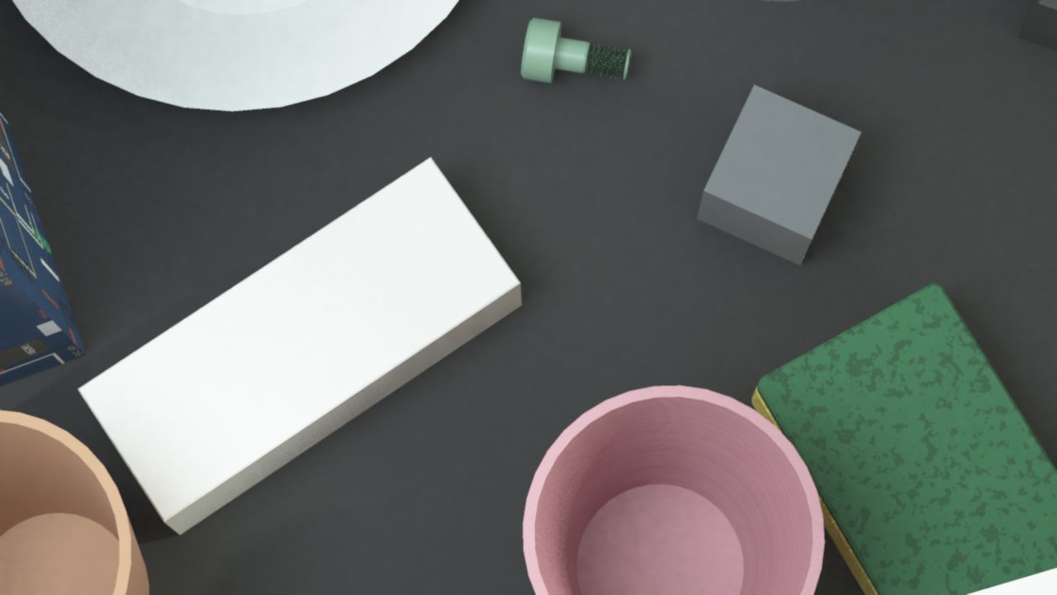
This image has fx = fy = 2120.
Operator: what is distance between the block near (777, 174) and the bolt near (566, 54)
Measure in inches.
Robot: That's roughly 3.0 in.
Operator: Please determine how far apart the spot at (433, 232) and the spot at (282, 307) are. Measure in inches.
Robot: About 1.9 in apart.
Operator: Say the depth of the bolt near (566, 54). Measure in inches.
Robot: Depth: 25.7 in.
